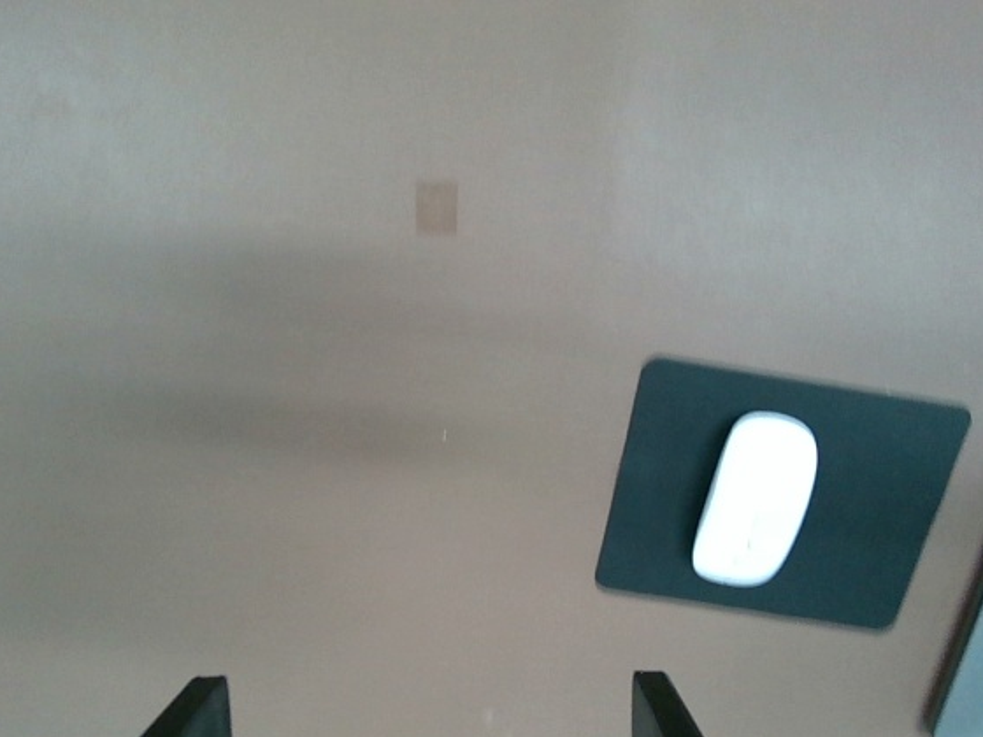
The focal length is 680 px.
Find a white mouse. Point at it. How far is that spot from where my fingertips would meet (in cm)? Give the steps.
Where the fingertips would meet: pixel (434, 685), depth ≈ 16.4 cm
White mouse: pixel (762, 483), depth ≈ 41.0 cm
Forward = object depth - fingertip depth = 41.0 - 16.4 = 24.6 cm
Right of the fingertips ≈ 18.3 cm
Down from the fingertips ≈ -2.9 cm
Distance = √(forward² + right² + down²) = √(24.6² + 18.3² + (-2.9)²) = 30.8 cm
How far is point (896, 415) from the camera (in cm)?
41.6
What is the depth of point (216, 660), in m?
0.48
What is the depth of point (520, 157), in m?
0.38
